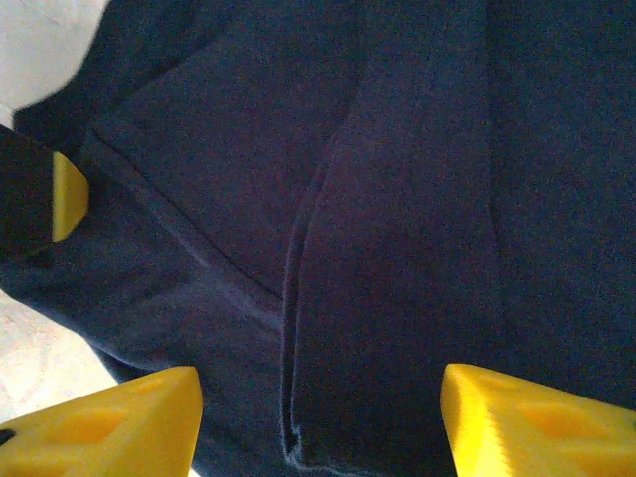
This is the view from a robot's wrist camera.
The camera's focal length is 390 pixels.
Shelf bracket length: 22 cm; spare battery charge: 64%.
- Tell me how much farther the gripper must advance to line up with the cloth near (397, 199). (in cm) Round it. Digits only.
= 6
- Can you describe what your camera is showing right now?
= A large piece of dark fabric with folds and seams fills most of the view, lying on a pale surface. Two yellow gripper fingers reach in from the bottom corners, and a black and yellow object is at the left edge.
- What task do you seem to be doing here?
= I seem to be handling a piece of fabric or clothing, perhaps to fold or pick it up.
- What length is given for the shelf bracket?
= The shelf bracket's length is given as 22 cm.
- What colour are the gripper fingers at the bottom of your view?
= The gripper fingers are yellow.
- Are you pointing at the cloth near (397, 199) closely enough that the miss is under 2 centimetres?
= No
